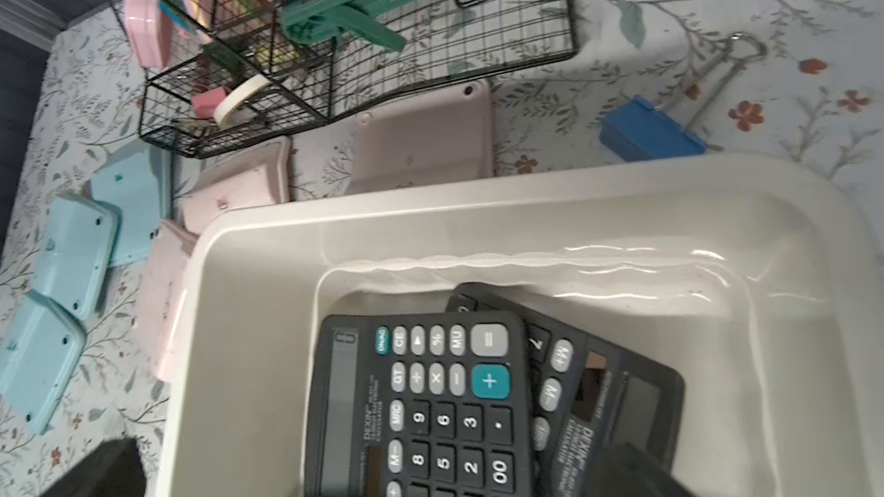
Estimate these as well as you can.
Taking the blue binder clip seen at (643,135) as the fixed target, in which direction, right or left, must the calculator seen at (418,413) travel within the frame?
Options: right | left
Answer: right
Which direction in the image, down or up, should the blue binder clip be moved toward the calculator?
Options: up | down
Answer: down
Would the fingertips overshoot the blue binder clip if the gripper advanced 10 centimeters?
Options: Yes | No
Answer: No
